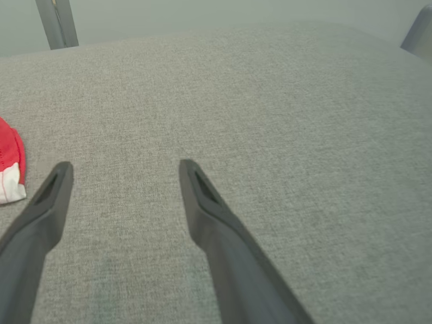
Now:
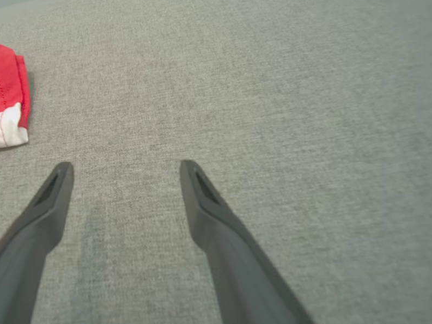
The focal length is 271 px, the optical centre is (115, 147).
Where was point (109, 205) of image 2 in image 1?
[85, 258]
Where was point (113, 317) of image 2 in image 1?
out of view
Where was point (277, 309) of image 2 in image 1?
on the gripper
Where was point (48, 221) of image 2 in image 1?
on the gripper
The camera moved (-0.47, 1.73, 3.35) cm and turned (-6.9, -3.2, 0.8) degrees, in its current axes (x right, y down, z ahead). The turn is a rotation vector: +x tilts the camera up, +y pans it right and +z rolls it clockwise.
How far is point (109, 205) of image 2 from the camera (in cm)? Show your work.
Same point in image 1: (85, 258)
Lens distortion: small
Corrected for the turn = (85, 258) rotated by (6.9, 3.2, -0.8) degrees = (102, 221)
Disparity in y = 221 − 205 = 16 px
Pixels from centre = 221 − 147 = 74 px
Depth = (focal length × move down − pixels from centre × move ahead) ÷ disparity = (271 × 1.73 − 74 × 3.35) ÷ 16 = (468.83 − 247.9) ÷ 16 = 220.93 ÷ 16 = 13.8 cm
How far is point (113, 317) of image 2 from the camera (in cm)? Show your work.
Same point in image 1: out of view, so can't triangulate
Estimated depth ≈ 10.3 cm
